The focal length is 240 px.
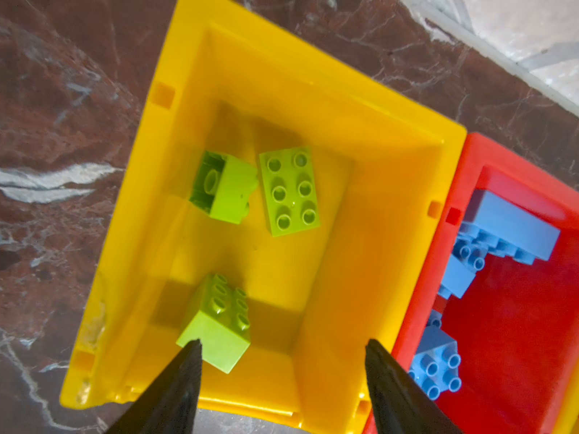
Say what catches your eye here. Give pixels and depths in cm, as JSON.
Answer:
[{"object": "blue legos", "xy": [508, 226], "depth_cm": 14.5}, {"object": "red bin", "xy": [523, 320], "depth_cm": 16.2}, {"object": "end yellow bin", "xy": [312, 94], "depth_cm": 9.9}]

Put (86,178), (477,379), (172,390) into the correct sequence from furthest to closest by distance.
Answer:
(477,379) → (86,178) → (172,390)

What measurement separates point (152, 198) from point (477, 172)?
0.132 m

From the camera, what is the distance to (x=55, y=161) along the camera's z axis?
138 millimetres

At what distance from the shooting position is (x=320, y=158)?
0.170 metres

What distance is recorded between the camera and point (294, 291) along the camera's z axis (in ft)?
0.582

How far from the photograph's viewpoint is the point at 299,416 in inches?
5.51

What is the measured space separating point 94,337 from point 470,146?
0.161 meters

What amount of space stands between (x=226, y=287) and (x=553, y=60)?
314 millimetres

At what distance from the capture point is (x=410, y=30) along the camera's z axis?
0.175 m

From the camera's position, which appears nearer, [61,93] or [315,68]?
[315,68]

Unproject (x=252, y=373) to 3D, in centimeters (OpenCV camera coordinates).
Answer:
(-2.3, 9.1, 15.1)

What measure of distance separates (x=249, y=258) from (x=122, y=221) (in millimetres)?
96

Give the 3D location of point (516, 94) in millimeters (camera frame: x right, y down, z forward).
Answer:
(185, -94, 203)

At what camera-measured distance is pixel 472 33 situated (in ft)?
0.681

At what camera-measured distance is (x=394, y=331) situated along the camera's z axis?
110 millimetres

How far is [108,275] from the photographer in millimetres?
80

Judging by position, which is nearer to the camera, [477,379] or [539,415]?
[539,415]
